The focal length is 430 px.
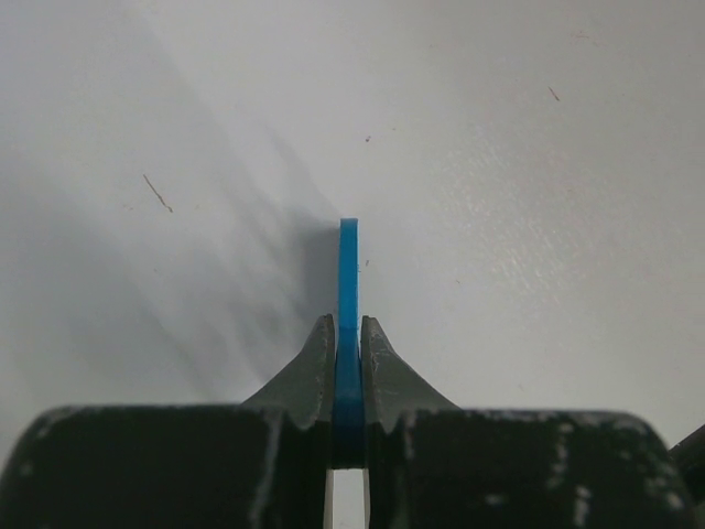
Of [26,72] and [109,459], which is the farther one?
[26,72]

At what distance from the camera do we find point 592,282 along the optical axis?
0.268 m

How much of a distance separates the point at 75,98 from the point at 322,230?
5.92 inches

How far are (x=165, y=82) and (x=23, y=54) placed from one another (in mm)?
73

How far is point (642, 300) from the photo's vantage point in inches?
10.73

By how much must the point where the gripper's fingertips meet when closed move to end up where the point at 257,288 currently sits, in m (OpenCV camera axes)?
(-0.055, -0.006, 0.096)

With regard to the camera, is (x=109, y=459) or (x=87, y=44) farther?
(x=87, y=44)

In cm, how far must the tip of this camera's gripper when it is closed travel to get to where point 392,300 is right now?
10.8

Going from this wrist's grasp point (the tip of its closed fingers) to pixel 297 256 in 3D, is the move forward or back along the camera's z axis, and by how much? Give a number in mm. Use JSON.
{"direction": "forward", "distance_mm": 98}

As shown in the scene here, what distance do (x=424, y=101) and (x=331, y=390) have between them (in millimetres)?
208

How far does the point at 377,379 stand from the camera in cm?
9.0

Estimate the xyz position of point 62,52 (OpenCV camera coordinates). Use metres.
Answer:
(-0.157, -0.115, 0.228)

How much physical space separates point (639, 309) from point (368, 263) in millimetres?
178

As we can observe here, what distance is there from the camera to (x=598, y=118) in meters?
0.262

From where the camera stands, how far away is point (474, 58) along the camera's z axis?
0.825ft

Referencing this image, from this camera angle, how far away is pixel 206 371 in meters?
0.246

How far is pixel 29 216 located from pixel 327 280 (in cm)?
16.6

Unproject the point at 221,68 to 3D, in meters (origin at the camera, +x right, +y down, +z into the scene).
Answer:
(-0.074, -0.110, 0.237)

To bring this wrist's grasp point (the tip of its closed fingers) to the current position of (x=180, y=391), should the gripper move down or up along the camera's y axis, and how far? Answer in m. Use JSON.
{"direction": "down", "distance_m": 0.053}

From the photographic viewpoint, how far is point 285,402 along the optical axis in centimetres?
7.7

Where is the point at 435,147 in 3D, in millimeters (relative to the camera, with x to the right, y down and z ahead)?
(47, -71, 252)

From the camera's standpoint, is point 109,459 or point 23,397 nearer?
point 109,459

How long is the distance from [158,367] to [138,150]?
0.121m

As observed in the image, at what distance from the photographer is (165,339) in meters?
0.242

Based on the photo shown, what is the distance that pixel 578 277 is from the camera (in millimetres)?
267
